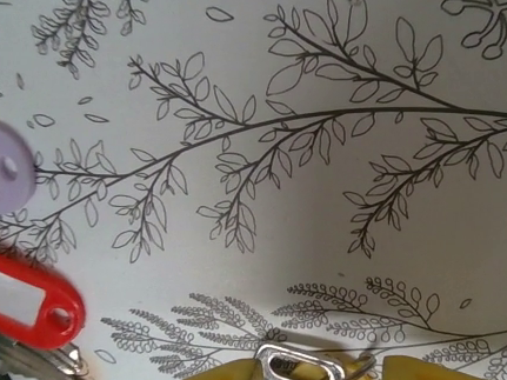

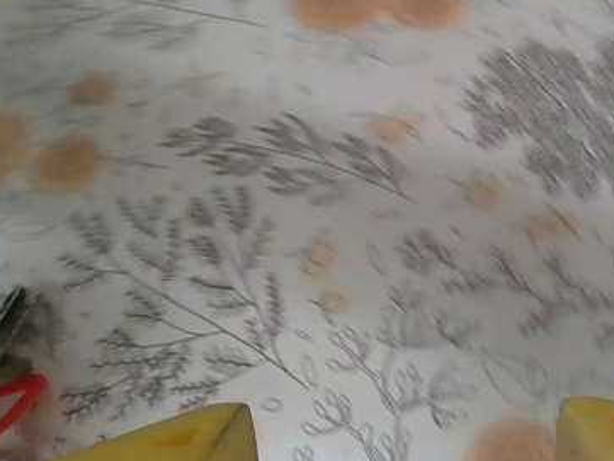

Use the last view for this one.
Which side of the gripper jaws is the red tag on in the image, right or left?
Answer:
left
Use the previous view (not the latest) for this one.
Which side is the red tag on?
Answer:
left
